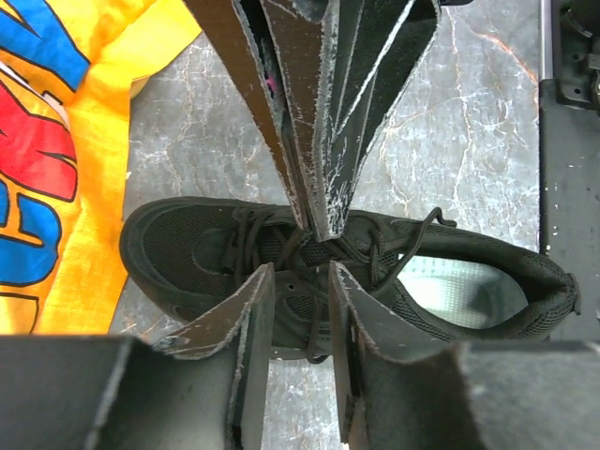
- In a straight line, how far is the shoe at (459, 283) from the fingertips?
1: 8.2 cm
2: 13.7 cm
3: 23.1 cm
4: 38.8 cm
- 2: 13.7 cm
